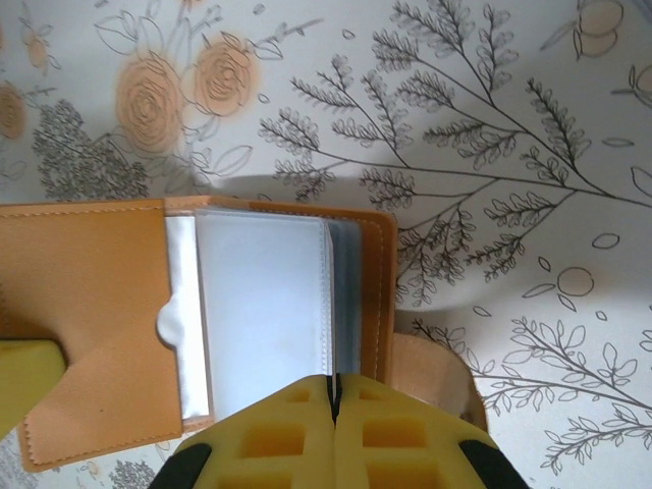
What's the depth of the spot at pixel (617,141) in this frame? (Unit: inches)
Answer: 4.1 in
If I'm looking through this camera, how far away is the spot at pixel (402,349)? (Unit: inches)
Answer: 5.3 in
From this vantage point, how far off is the spot at pixel (201,402)? (Unit: inches)
Answer: 6.6 in
From where the camera sits, does the spot at pixel (154,39) lie nearer than the spot at pixel (243,256)? Reply YES or NO.
Answer: NO
Find the depth of the spot at pixel (517,425). (Unit: inches)
Answer: 5.1 in
What's the range from the camera to the spot at pixel (239,281)? (Unit: inches)
Answer: 5.6 in
